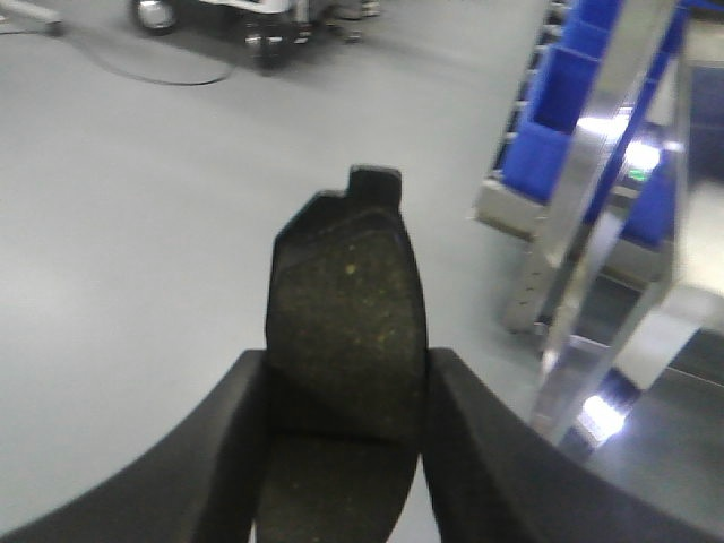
1. depth from camera for pixel (500, 491)
Report lengths in mm. Leave out the unit.
71
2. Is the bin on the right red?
No, the bin on the right is blue.
3. Tell me the distance between the camera and pixel (252, 373). Report lengths in mm. Leave out the unit.
110
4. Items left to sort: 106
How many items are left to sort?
There are 106 items left to sort.
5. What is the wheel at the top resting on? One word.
Floor
6. Which would the camera see as farther away: pixel (67, 430) or pixel (79, 261)?
pixel (79, 261)
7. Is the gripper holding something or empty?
The gripper is holding a dark object.
